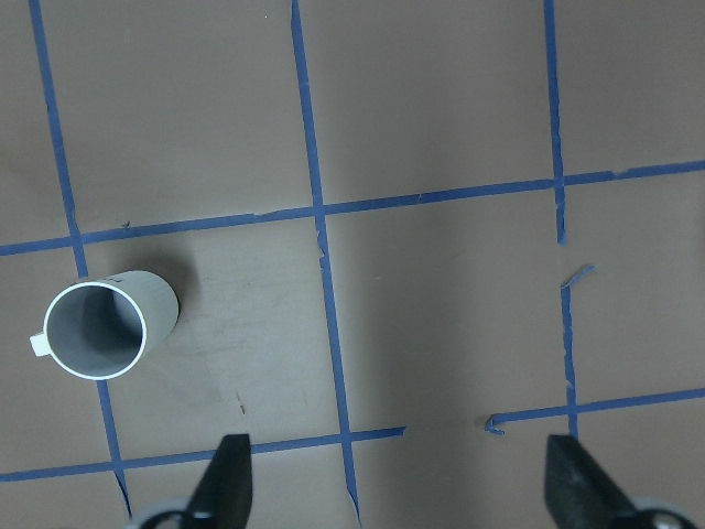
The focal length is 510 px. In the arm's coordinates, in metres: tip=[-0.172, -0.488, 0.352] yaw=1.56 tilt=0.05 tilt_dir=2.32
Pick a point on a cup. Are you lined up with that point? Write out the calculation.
Cup: at (104, 322)
Where the gripper would land: (358, 294)
Gap right in the image ≈ -0.254 m
Gap up in the image ≈ -0.021 m
Image right, in the arm's axes = (cos(yaw), sin(yaw)) = (cos(1.56), sin(1.56)) = (0.011, 1.000)
Image up, in the arm's axes = (-sin(yaw), cos(yaw)) = (-1.000, 0.011)
Move = gap right × image right + gap up × image up = -0.254 × (0.011, 1.000) + (-0.021) × (-1.000, 0.011) = (0.018, -0.254) m
Goal = tip + move = (-0.172, -0.488) + (0.018, -0.254) = (-0.154, -0.742) m
Length of the move = √(0.018² + (-0.254)²) = 0.255 m
Lined up (within 0.02 m)? 0.255 ≥ 0.02, so no
